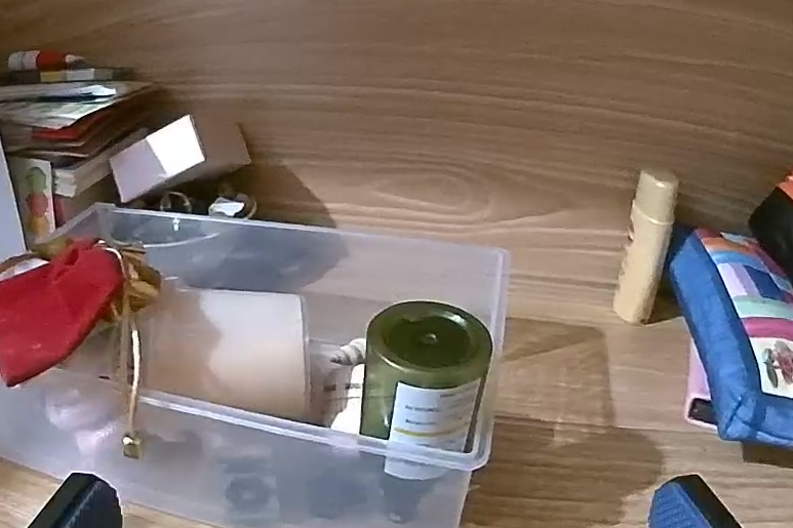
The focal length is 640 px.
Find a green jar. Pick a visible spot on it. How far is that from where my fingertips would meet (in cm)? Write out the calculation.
Where the fingertips would meet: at (386, 482), depth ≈ 12.9 cm
Green jar: at (429, 352), depth ≈ 20.2 cm
Ahead = object depth - fingertip depth = 20.2 - 12.9 = 7.3 cm
Right of the fingertips ≈ 1.4 cm
Down from the fingertips ≈ -2.2 cm
Total distance = sqrt(ahead^2 + right^2 + down^2) = sqrt(7.3^2 + 1.4^2 + (-2.2)^2) = 7.8 cm
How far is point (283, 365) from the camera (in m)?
0.244
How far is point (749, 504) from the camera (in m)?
0.267
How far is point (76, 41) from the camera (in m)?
0.429
